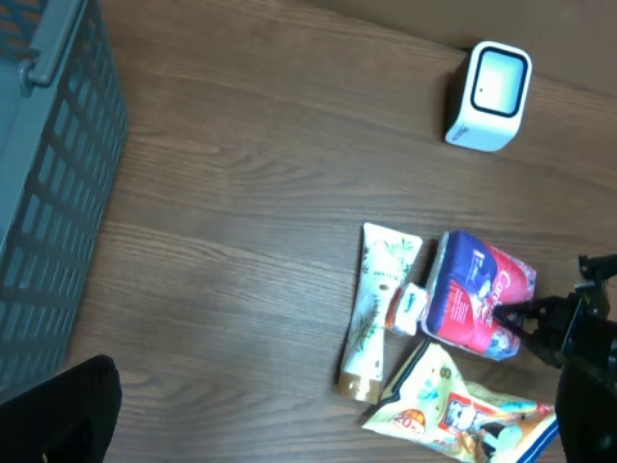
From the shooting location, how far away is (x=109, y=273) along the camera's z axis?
48.9 centimetres

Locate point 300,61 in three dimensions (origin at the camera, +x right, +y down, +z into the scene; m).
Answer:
(-0.011, -0.239, 0.588)

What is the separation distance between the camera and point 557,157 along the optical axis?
62.4 cm

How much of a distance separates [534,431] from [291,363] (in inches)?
11.55

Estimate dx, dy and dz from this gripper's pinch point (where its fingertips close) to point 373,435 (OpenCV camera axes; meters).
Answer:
(0.074, 0.211, 0.400)

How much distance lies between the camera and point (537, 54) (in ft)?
2.04

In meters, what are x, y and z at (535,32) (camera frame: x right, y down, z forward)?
(0.330, -0.288, 0.584)

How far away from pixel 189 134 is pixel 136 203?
0.358ft

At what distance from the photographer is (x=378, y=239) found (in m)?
0.53

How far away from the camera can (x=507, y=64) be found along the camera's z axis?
53.7 centimetres

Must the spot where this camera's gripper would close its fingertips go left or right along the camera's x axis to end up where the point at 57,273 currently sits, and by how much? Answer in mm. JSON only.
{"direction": "left", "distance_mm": 211}

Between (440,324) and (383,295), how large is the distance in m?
0.07

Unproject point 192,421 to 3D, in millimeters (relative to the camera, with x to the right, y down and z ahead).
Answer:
(-129, 211, 469)

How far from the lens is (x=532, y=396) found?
0.54m

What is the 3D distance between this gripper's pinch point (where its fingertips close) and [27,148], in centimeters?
24.4

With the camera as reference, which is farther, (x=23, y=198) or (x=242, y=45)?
(x=242, y=45)

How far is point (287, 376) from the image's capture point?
1.623ft

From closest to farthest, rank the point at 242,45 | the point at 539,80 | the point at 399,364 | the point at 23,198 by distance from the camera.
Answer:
the point at 23,198
the point at 399,364
the point at 242,45
the point at 539,80

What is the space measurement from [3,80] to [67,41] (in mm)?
299

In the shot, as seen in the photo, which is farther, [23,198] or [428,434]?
[428,434]

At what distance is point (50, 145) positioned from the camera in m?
0.28

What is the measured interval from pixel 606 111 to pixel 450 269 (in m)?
0.44

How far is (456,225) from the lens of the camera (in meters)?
0.57

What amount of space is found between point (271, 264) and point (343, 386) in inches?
6.57

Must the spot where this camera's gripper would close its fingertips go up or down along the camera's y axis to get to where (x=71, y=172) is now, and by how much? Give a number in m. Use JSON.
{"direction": "up", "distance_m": 0.078}

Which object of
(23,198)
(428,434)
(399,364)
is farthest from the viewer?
(399,364)

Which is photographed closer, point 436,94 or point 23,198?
point 23,198
